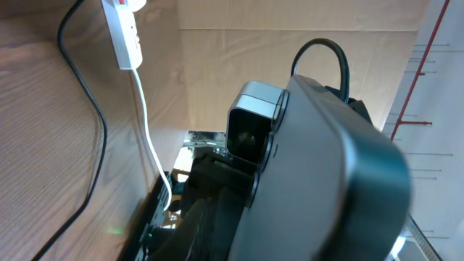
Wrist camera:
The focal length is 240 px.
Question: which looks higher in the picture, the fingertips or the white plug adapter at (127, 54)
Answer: The white plug adapter at (127, 54).

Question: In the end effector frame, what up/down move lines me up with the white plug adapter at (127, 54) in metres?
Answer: 0.010 meters up.

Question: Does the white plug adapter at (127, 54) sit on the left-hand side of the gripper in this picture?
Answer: Yes.

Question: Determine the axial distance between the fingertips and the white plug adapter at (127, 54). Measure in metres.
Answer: 0.367 meters.

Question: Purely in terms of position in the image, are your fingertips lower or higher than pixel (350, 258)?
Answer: Higher.

